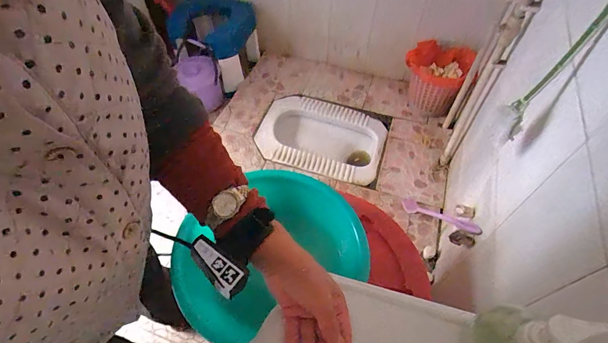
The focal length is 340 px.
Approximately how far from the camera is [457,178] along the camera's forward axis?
135.6cm

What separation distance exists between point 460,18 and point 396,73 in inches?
15.21

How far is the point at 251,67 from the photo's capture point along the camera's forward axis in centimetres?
193.7

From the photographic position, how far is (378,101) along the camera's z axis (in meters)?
1.803

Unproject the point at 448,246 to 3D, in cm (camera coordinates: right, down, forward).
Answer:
(48.0, 24.9, 113.3)

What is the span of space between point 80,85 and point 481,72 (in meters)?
1.573

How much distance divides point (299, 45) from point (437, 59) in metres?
0.747

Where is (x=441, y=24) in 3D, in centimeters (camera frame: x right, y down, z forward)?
(64.0, -68.2, 158.6)

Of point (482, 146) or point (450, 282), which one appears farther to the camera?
point (482, 146)

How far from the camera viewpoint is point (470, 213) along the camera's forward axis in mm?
960

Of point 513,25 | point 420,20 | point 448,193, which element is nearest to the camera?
point 513,25

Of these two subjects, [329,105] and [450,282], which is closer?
[450,282]

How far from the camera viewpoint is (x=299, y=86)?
1851 mm

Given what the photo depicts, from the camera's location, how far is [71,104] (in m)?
0.165

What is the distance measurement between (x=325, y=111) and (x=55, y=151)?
1.655 meters

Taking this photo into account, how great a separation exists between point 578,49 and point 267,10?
1.583 m

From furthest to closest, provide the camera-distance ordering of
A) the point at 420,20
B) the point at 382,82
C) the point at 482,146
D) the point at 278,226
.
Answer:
the point at 382,82 > the point at 420,20 > the point at 482,146 > the point at 278,226

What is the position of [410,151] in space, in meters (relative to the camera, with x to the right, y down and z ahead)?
(0.480, -0.088, 1.537)

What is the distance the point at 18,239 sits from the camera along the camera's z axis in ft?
0.574

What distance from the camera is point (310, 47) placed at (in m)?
1.917

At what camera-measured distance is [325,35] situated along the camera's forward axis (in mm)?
1876

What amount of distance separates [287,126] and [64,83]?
1.588 m
